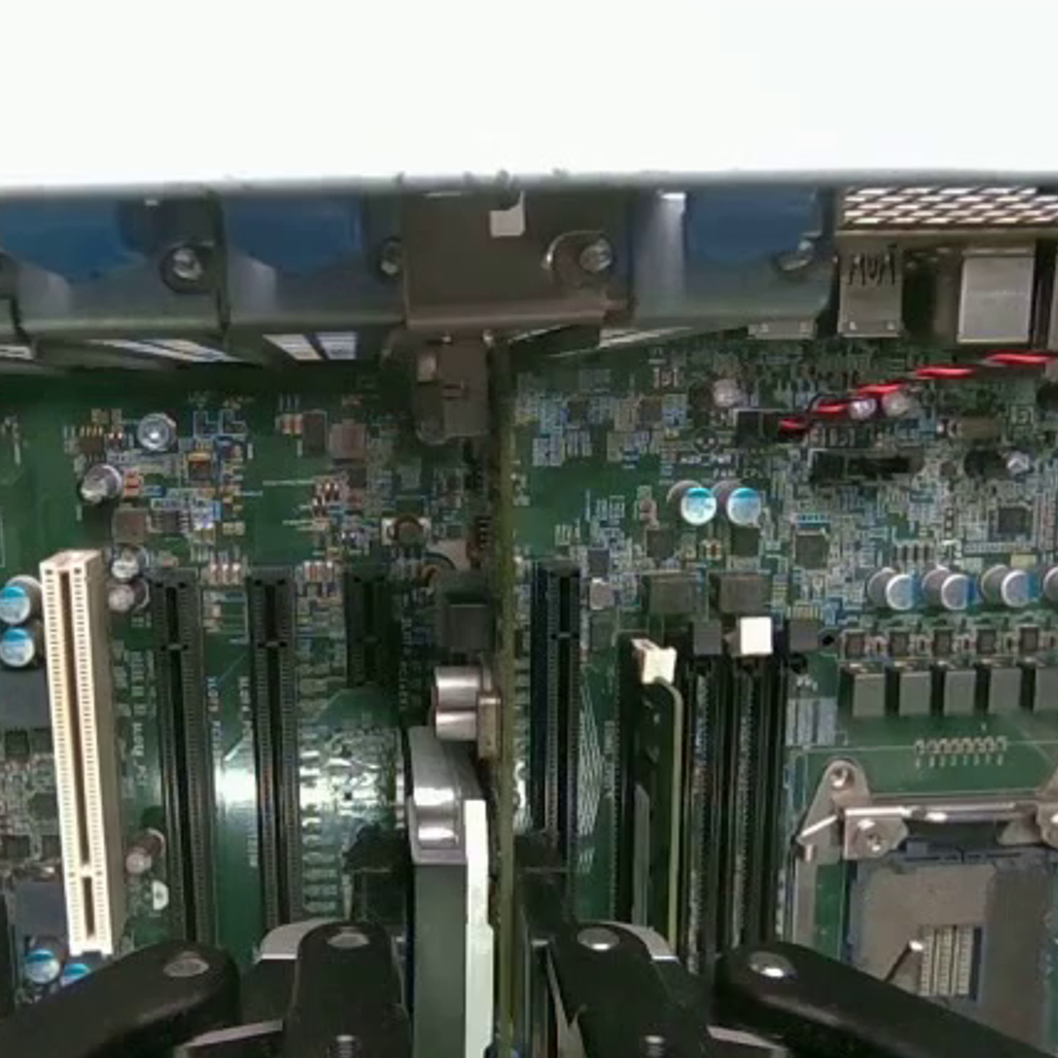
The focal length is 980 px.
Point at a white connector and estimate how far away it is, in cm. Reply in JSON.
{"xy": [73, 576], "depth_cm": 19.6}
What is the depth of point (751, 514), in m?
0.21
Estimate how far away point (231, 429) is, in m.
0.21
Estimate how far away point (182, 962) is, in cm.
9.8
